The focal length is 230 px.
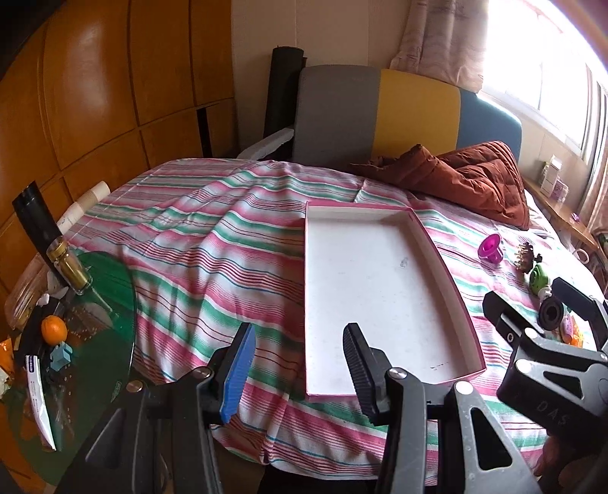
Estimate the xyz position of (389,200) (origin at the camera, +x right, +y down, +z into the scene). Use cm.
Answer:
(18.9, -13.6, 45.0)

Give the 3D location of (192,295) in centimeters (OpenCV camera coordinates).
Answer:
(-13.8, 3.9, 27.9)

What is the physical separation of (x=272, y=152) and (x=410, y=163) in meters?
0.60

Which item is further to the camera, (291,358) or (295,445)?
(291,358)

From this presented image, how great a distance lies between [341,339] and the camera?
0.24 meters

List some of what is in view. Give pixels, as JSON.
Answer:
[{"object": "orange", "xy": [54, 328]}, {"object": "green glass table", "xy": [98, 303]}]

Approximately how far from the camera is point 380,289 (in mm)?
284

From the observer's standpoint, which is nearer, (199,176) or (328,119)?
(199,176)

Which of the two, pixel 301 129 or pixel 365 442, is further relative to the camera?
pixel 301 129

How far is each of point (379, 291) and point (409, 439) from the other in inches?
9.82

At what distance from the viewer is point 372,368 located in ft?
0.26

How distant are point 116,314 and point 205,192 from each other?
324 mm

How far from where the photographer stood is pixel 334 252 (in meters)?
0.33

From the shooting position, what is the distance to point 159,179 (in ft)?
1.95

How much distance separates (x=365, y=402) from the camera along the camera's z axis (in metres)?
0.07

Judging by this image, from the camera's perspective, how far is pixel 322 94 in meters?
0.86

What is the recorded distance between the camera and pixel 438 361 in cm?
20.9

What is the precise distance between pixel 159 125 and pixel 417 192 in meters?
1.04
